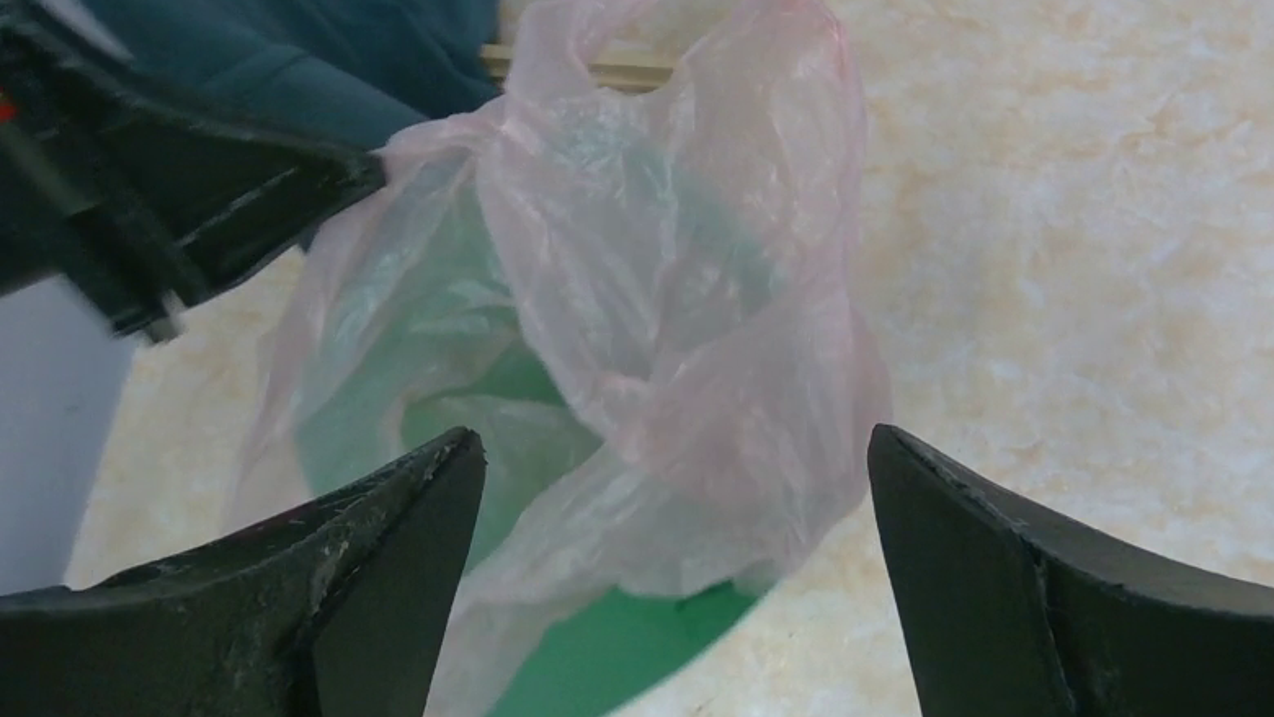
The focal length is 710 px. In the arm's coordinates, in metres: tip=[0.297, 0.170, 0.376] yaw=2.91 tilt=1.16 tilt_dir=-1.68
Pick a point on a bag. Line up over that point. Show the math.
Bag: pixel (703, 271)
Spot straight below the gripper: (748, 471)
Offset right in the image ≈ -0.012 m
Offset up in the image ≈ 0.064 m
Image right, in the arm's axes = (cos(yaw), sin(yaw)) = (cos(2.91), sin(2.91)) = (-0.973, 0.230)
Image up, in the arm's axes = (-sin(yaw), cos(yaw)) = (-0.230, -0.973)
Move = offset right * image right + offset up * image up = -0.012 * (-0.973, 0.230) + 0.064 * (-0.230, -0.973) = (-0.003, -0.065) m
Goal = tip + move = (0.297, 0.170) + (-0.003, -0.065) = (0.294, 0.105) m
Length of the move = sqrt((-0.003)^2 + (-0.065)^2) = 0.065 m
Lined up before moving (within 0.02 m)? 0.065 >= 0.02, so no
